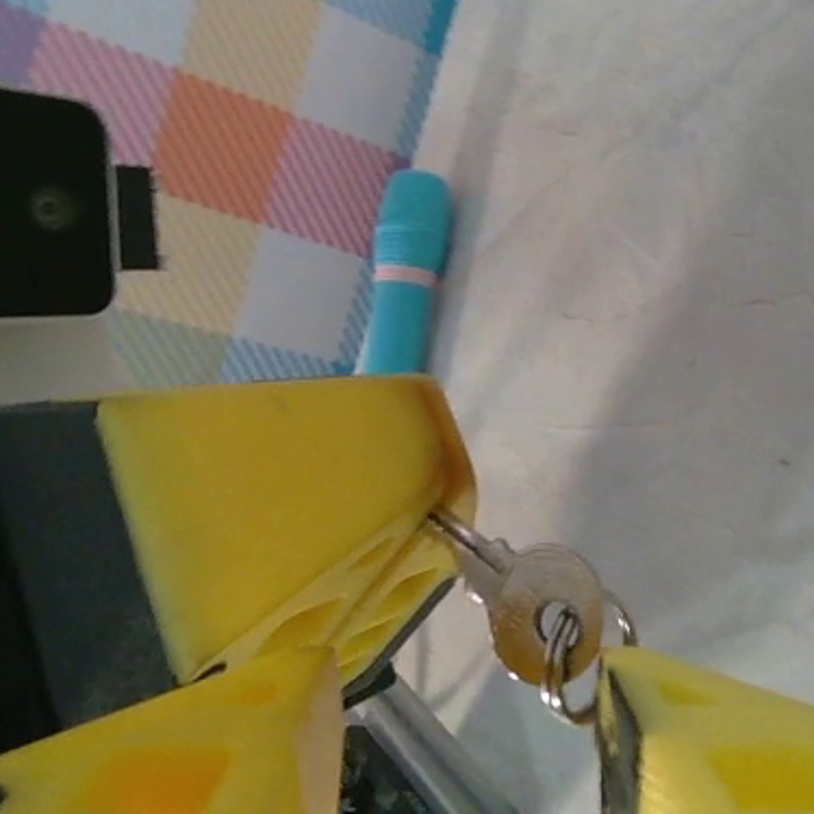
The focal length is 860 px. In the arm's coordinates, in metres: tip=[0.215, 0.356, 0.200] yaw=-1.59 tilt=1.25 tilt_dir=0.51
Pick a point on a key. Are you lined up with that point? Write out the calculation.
Key: at (532, 611)
Going straight down, the gripper lands at: (501, 694)
Gap right in the image: about 0.007 m
Gap up in the image: about 0.008 m
Image right, in the arm's axes = (cos(yaw), sin(yaw)) = (cos(-1.59), sin(-1.59)) = (-0.019, -1.000)
Image up, in the arm's axes = (-sin(yaw), cos(yaw)) = (1.000, -0.019)
Move = gap right * image right + gap up * image up = 0.007 * (-0.019, -1.000) + 0.008 * (1.000, -0.019) = (0.008, -0.007) m
New position = tip + move = (0.215, 0.356) + (0.008, -0.007) = (0.223, 0.349) m
Length of the move = sqrt(0.008^2 + (-0.007)^2) = 0.011 m
Lined up (within 0.02 m)? 0.011 < 0.02, so yes
